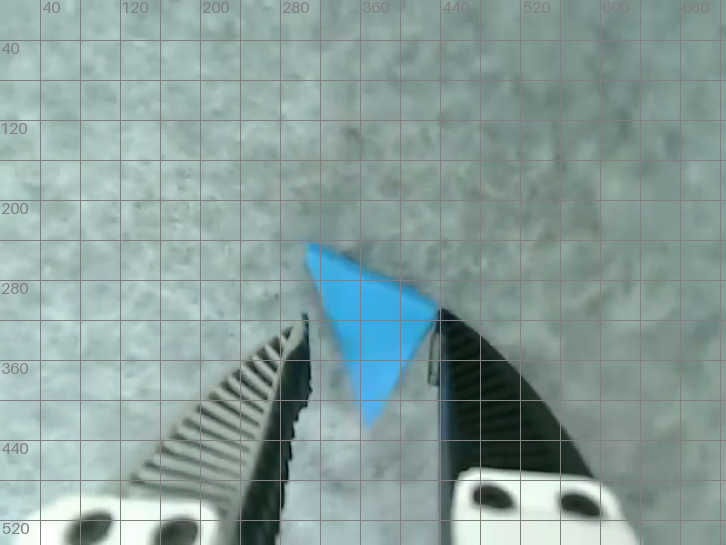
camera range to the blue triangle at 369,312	116 mm
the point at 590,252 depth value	115 mm
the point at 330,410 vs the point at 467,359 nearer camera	the point at 467,359
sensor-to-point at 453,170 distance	109 mm
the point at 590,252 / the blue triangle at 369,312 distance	51 mm
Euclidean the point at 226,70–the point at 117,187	34 mm
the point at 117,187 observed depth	109 mm
